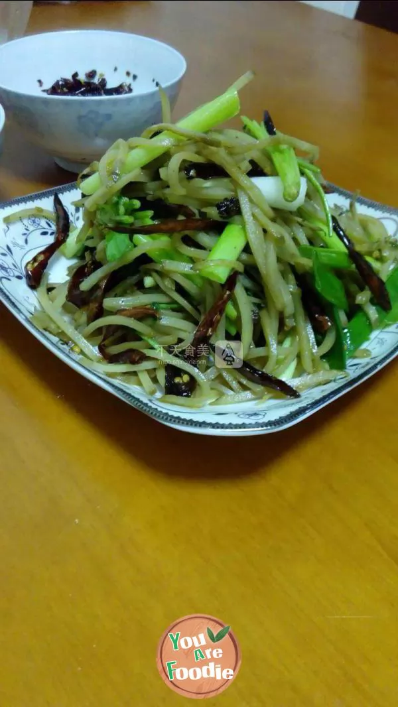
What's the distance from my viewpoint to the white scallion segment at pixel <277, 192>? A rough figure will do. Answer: Maybe 48 centimeters.
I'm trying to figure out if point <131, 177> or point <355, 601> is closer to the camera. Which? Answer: Should be point <355, 601>.
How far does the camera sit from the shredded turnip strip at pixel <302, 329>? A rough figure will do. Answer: The shredded turnip strip at pixel <302, 329> sits about 50 centimeters away.
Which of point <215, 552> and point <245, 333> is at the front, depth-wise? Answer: Point <215, 552> is closest.
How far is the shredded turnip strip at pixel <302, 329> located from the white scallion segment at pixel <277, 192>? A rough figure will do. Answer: My estimate is 9 centimeters.
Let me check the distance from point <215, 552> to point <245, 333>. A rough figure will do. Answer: roughly 14 centimeters
